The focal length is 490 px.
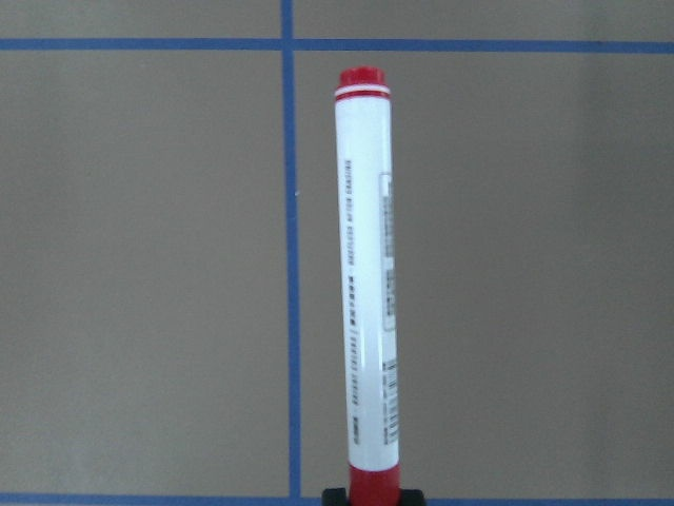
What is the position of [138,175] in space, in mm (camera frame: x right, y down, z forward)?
(-172, -69, 423)

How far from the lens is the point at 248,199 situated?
16.68 inches

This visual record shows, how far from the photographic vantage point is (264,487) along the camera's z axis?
16.95 inches

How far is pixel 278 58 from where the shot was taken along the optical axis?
420 millimetres

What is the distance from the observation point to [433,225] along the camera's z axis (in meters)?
0.424

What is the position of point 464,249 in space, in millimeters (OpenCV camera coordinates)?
(111, -5, 425)

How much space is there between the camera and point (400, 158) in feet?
1.387

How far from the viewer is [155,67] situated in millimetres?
420

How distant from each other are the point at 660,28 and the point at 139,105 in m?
0.454

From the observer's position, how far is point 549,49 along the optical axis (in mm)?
419

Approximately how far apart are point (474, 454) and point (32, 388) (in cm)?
39.3

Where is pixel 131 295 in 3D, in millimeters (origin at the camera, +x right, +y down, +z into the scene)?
(-180, 36, 426)

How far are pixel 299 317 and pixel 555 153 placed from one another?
0.263m

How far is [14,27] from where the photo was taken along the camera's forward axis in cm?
41.9

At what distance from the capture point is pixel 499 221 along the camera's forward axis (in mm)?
424

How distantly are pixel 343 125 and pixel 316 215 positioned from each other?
0.293m

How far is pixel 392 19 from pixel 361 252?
1.153ft

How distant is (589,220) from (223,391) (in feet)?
1.152
